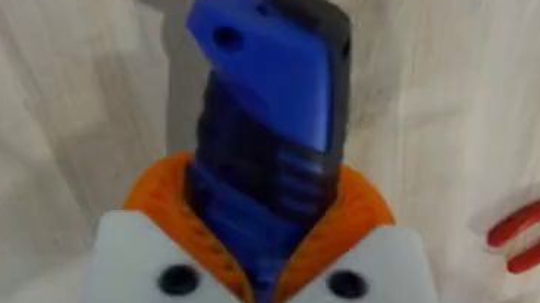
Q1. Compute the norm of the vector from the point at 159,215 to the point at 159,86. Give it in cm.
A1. approximately 11.4 centimeters

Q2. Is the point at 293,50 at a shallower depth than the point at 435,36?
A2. yes

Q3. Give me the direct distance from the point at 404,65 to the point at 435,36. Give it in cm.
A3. approximately 2.1 centimeters

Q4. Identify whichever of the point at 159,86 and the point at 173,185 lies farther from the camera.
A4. the point at 159,86

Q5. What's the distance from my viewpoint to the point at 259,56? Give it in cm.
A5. approximately 15.3 centimeters

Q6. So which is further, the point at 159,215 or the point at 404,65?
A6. the point at 404,65

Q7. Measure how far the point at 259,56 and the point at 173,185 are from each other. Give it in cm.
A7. approximately 5.1 centimeters

